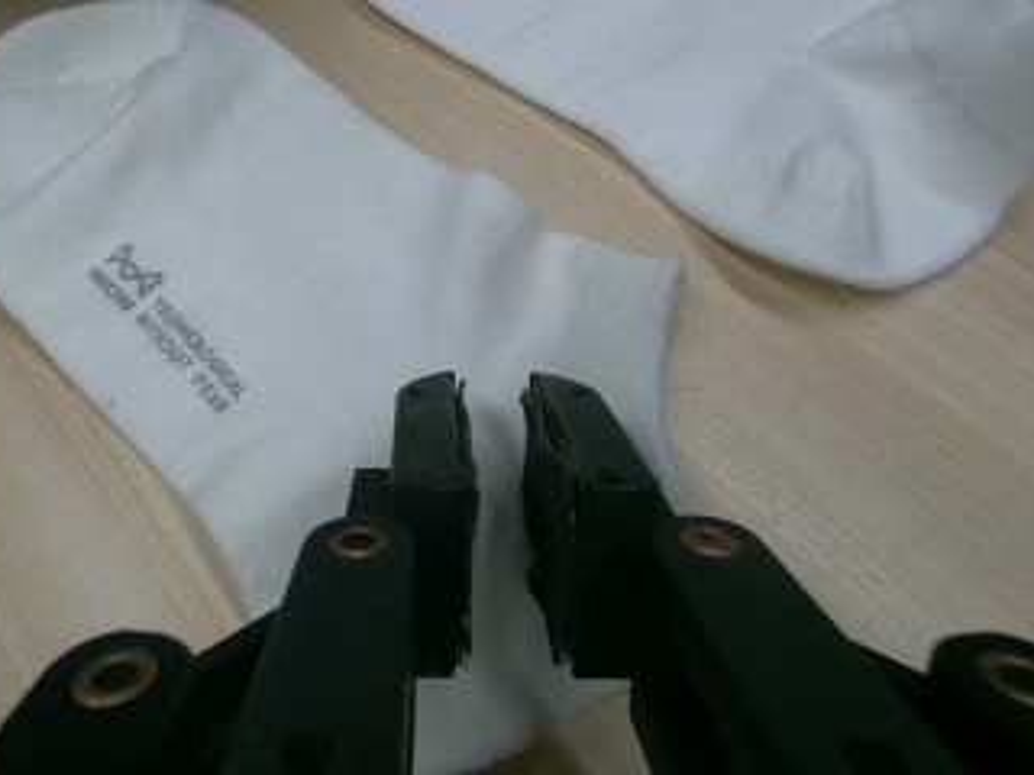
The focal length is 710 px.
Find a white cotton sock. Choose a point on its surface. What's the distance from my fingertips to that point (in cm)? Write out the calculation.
Where the fingertips would meet: pixel (487, 428), depth ≈ 11.2 cm
White cotton sock: pixel (243, 263), depth ≈ 14.1 cm
Ahead = object depth - fingertip depth = 14.1 - 11.2 = 2.9 cm
Right of the fingertips ≈ -4.7 cm
Down from the fingertips ≈ -3.1 cm
Straight-line distance = sqrt(ahead^2 + right^2 + down^2) = sqrt(2.9^2 + (-4.7)^2 + (-3.1)^2) = 6.3 cm
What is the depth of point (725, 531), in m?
0.07
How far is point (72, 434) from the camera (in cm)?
12.9
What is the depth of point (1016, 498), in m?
0.11
